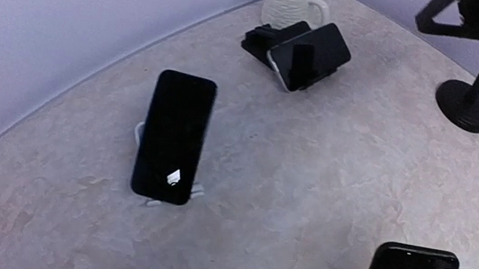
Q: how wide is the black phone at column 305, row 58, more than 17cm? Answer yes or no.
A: no
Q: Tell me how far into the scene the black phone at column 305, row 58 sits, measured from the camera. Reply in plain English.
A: The black phone at column 305, row 58 has a depth from the camera of 45cm.
